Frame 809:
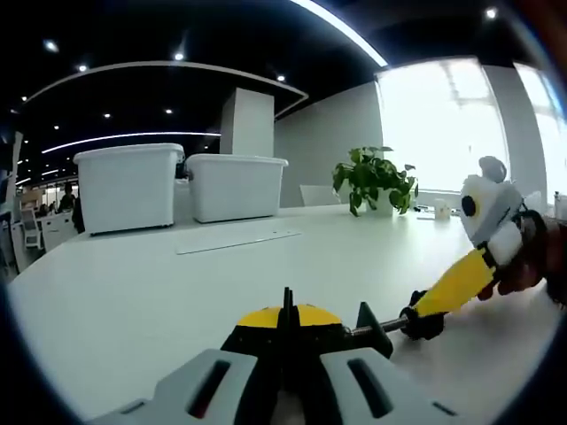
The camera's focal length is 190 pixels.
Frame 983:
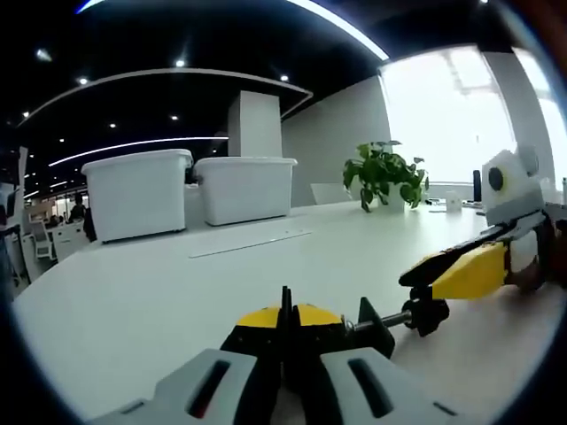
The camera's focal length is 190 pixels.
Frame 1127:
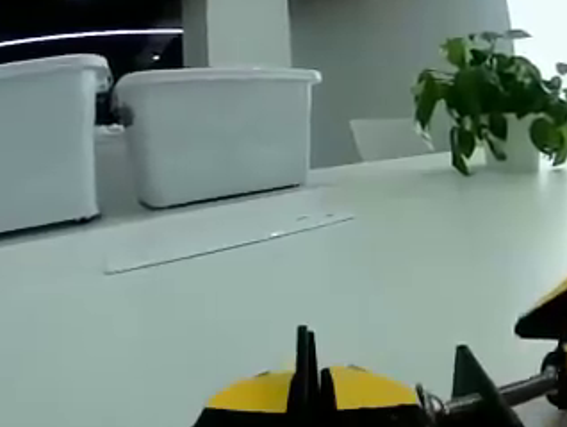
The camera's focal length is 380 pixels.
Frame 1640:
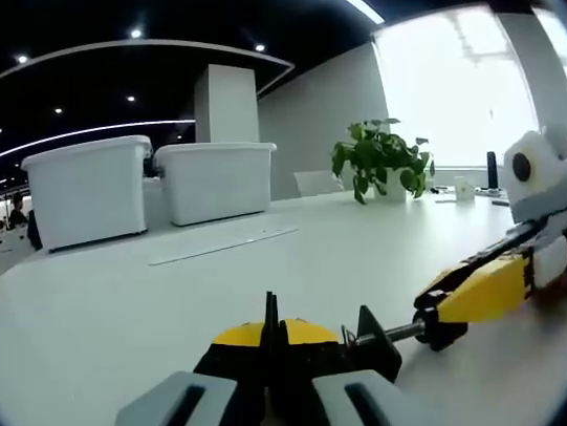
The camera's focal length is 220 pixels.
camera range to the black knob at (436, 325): 84 millimetres
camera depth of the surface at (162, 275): 261 millimetres
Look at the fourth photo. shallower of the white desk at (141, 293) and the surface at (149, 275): The white desk at (141, 293)
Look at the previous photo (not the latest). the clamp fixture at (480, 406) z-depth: 81 millimetres
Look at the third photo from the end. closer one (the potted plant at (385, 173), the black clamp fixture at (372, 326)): The black clamp fixture
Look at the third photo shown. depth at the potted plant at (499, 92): 660 millimetres
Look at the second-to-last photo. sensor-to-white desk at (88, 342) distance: 201 millimetres
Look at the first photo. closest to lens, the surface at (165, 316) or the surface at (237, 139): The surface at (165, 316)
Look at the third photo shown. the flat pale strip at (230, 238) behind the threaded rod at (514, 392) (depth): 336 millimetres
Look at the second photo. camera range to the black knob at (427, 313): 77 millimetres
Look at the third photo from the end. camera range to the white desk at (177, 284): 207 millimetres
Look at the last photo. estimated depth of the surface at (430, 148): 1878 millimetres
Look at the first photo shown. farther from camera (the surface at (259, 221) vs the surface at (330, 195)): The surface at (330, 195)
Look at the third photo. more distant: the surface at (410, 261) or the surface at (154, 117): The surface at (154, 117)
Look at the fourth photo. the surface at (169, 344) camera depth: 126 millimetres
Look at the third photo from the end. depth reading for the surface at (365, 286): 184 millimetres
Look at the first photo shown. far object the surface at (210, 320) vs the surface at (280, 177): The surface at (280, 177)
